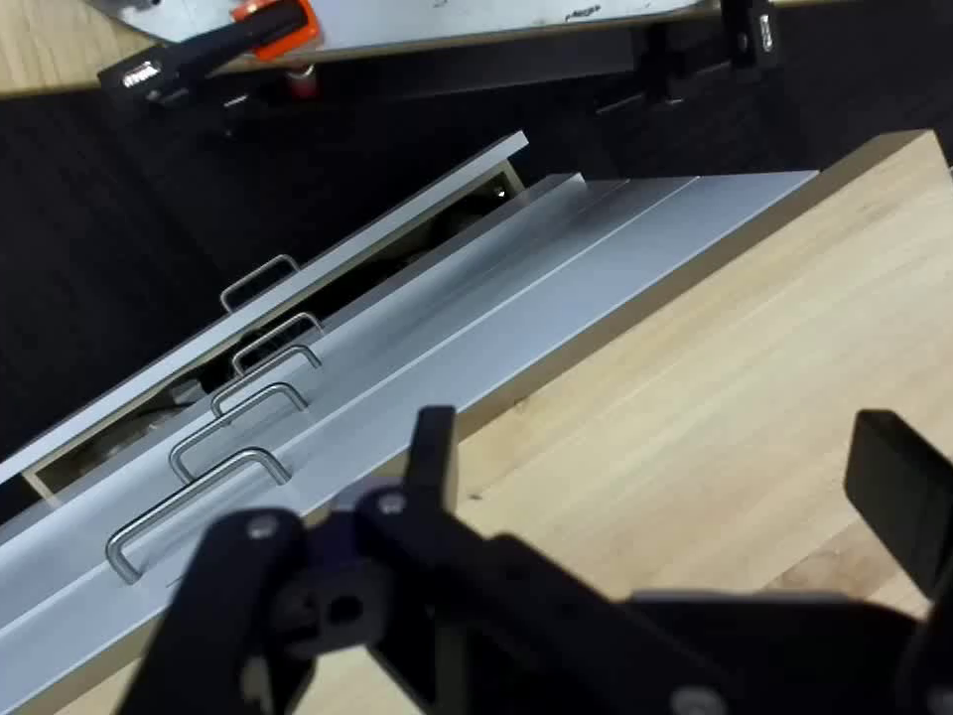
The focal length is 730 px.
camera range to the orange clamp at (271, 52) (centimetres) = 37.0
